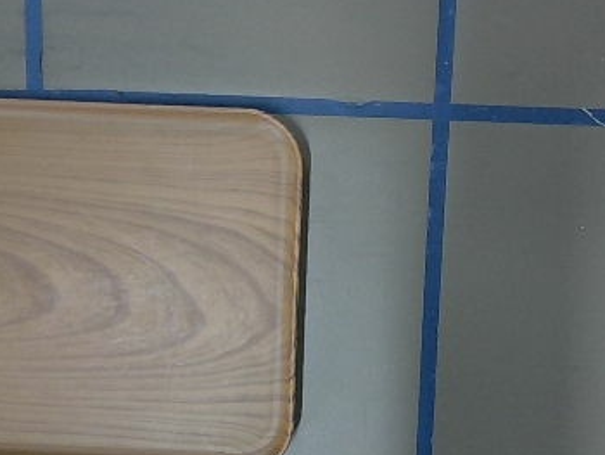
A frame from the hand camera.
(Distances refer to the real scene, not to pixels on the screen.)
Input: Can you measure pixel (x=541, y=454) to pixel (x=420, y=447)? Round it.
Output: about 8 centimeters
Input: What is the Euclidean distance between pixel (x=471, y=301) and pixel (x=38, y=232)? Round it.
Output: about 27 centimeters
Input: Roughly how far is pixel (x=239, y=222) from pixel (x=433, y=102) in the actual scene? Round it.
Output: about 14 centimeters
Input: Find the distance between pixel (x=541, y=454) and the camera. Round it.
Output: about 49 centimeters
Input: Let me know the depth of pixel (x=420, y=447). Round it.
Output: about 50 centimeters
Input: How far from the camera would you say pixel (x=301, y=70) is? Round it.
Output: about 47 centimeters
